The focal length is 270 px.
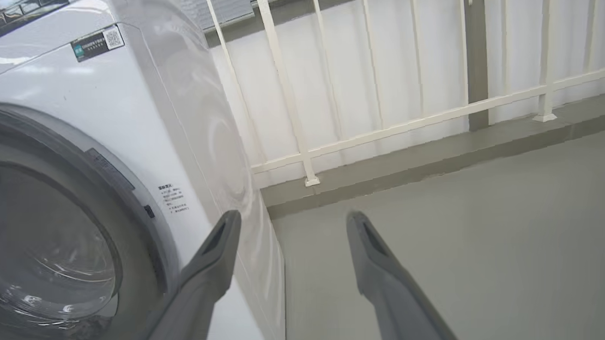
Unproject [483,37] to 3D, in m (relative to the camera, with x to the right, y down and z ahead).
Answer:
(0.746, -0.547, 1.147)

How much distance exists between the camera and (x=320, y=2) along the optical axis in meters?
1.07

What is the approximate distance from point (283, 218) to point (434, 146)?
78.2 centimetres

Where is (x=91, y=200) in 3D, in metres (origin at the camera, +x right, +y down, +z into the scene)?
(-0.276, 0.040, 0.330)

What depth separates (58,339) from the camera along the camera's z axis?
1.368 feet

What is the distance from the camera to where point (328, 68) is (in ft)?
3.80

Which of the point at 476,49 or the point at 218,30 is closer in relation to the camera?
the point at 218,30

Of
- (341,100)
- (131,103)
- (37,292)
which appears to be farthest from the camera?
(341,100)

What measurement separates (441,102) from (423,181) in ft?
1.26

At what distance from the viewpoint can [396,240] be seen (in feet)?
2.89

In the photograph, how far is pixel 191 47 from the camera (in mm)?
513

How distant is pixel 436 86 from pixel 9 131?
1.38 meters

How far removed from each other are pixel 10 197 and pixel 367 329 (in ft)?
2.40

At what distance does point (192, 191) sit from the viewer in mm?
369

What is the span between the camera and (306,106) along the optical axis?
1.22 m

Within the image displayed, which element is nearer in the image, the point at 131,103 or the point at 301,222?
the point at 131,103

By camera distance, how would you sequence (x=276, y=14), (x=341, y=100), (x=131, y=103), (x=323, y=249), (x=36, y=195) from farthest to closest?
(x=341, y=100) → (x=276, y=14) → (x=323, y=249) → (x=36, y=195) → (x=131, y=103)

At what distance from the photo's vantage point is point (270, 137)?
124.0 centimetres

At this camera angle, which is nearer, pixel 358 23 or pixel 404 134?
pixel 358 23

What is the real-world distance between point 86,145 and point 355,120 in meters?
1.08

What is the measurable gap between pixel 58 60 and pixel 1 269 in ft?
1.37

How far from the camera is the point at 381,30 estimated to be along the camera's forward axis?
112.6cm

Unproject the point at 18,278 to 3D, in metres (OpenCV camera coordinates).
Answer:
(-0.525, 0.201, 0.441)
